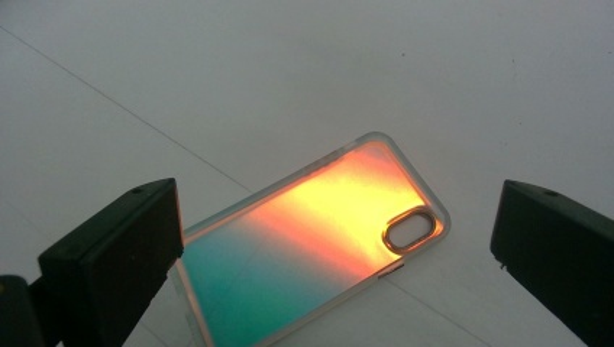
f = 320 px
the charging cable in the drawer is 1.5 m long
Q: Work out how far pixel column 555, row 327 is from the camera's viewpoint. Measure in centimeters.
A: about 15.6 cm
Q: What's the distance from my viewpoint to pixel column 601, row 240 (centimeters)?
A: about 6.1 cm
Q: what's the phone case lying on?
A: the phone case is lying on a plain pale surface.
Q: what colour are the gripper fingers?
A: black
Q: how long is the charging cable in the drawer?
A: 1.5 m
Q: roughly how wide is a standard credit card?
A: about 8.6 cm
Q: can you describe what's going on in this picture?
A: a phone case with a shiny, colour-shifting back lies at an angle on a plain pale surface with thin lines across it. dark gripper fingers show at the left and right edges, on either side of the case.
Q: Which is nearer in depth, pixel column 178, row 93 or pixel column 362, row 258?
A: pixel column 362, row 258
